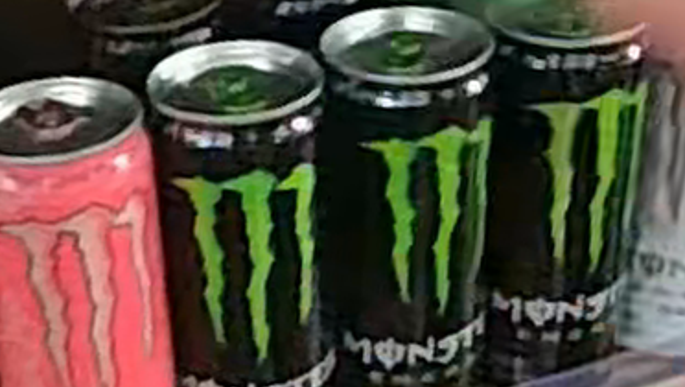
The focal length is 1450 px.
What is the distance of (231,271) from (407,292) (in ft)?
0.215

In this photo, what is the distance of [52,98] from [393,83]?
0.342ft

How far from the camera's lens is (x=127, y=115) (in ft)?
1.419

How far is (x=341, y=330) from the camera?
0.485 m

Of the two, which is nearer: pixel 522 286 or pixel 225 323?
pixel 225 323

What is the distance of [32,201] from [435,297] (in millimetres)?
143

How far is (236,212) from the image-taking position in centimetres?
43.6

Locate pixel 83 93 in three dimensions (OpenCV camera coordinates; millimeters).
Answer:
(-79, -31, 440)

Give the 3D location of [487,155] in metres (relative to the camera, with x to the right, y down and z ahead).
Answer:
(0.046, -0.012, 0.468)

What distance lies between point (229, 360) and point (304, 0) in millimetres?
128

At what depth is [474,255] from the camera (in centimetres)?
48.9

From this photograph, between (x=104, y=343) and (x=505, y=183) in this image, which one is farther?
(x=505, y=183)

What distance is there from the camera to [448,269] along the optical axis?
0.480m

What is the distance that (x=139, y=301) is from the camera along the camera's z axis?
0.436 metres

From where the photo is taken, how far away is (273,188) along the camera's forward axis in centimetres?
43.6

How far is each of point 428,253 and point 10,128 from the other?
0.141 meters

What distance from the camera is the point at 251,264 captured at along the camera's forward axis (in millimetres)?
445

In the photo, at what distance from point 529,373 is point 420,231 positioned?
3.52 inches

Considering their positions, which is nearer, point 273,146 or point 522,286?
point 273,146

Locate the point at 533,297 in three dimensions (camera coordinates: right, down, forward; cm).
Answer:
(6.6, 3.6, 51.0)

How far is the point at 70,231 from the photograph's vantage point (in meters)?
0.413
